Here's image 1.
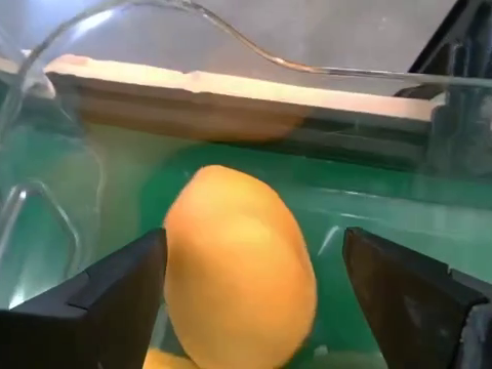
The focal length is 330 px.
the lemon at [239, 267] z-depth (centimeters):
10.6
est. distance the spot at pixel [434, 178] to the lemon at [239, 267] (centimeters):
11.4
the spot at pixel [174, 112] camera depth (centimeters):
17.2
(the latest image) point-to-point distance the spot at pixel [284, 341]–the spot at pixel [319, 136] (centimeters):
9.7
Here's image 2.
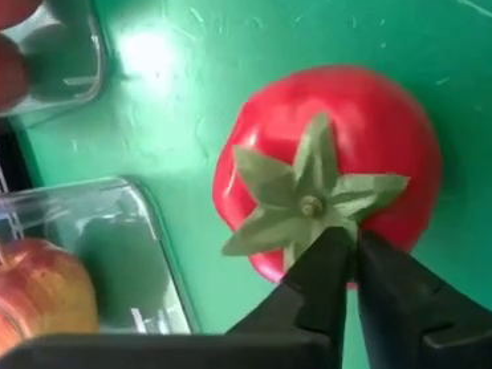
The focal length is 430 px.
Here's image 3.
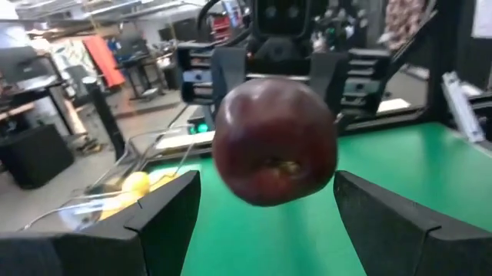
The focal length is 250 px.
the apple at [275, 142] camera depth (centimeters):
9.9
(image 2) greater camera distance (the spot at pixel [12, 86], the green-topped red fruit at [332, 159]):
spot at pixel [12, 86]
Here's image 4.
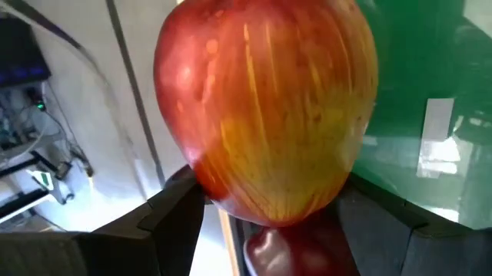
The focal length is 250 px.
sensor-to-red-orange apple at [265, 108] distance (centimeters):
6.2
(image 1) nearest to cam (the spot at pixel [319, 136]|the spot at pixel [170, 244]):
spot at pixel [170, 244]
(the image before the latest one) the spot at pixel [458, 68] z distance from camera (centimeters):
51.4
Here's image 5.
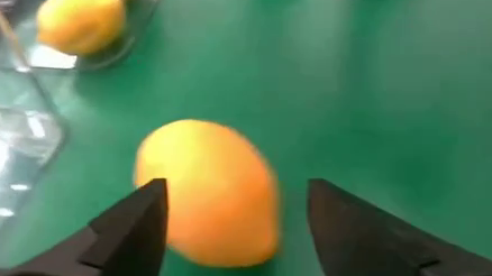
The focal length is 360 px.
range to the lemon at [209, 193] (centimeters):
14.5
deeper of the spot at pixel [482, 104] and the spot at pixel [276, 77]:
spot at pixel [276, 77]
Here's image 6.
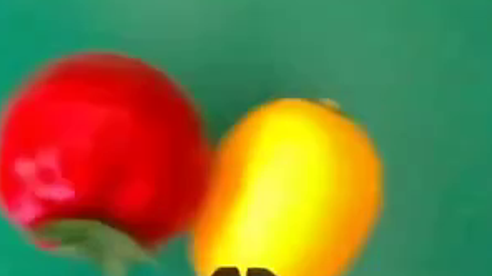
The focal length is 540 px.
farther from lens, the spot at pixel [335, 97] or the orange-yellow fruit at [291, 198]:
spot at pixel [335, 97]
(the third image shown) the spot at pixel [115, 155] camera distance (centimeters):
301.8
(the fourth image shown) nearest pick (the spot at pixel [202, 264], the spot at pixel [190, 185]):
spot at pixel [190, 185]
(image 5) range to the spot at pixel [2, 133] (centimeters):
25.5
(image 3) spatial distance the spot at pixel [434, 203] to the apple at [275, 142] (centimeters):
38.2
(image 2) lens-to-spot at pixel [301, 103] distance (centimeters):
11.4
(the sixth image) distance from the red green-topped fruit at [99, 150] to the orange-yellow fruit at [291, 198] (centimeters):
6.0
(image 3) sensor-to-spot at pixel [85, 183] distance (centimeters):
267.0
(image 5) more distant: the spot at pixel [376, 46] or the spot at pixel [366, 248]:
spot at pixel [376, 46]
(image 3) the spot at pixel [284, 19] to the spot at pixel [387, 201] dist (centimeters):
17.7
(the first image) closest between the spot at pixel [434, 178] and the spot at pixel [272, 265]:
spot at pixel [272, 265]
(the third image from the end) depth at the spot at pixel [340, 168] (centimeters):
7.9
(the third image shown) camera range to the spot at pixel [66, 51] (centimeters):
417.5
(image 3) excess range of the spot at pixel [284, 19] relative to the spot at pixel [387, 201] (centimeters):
13.0
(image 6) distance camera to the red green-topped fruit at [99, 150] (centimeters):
14.6
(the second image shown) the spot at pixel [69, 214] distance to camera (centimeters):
33.1
